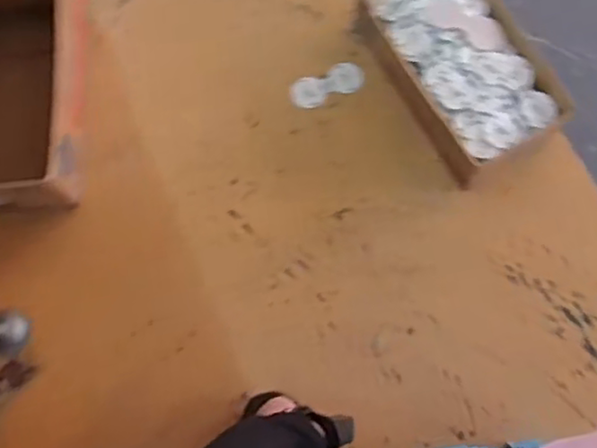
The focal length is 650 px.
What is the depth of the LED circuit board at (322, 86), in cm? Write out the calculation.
Endpoints: (291, 101), (363, 73)
Actual size ≈ 15.2 cm
Size in pixels = sqrt((363 - 291)^2 + (101 - 73)^2) = 77 px
Distance = focal length * actual size / size in pixels = 650 * 15.2 / 77 = 128.3 cm
